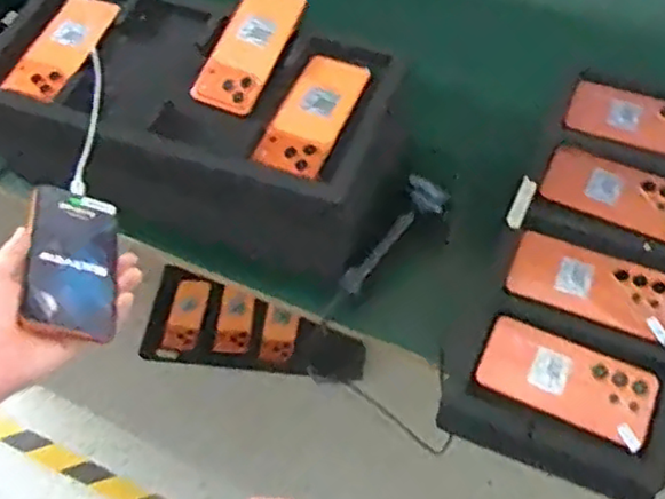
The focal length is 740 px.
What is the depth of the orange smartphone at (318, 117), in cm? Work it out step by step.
Edge pixels: (342, 60), (281, 171)
Physical size across the view ≈ 14.0 cm
Size in the image = sqrt((342 - 281)^2 + (171 - 60)^2) = 127 px
Depth = focal length * physical size / size in the image = 740 * 14.0 / 127 = 81.6 cm
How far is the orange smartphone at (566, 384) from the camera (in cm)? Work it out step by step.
Edge pixels: (483, 350), (653, 417)
Physical size across the view ≈ 18.5 cm
Size in the image = sqrt((653 - 483)^2 + (417 - 350)^2) = 183 px
Depth = focal length * physical size / size in the image = 740 * 18.5 / 183 = 74.8 cm
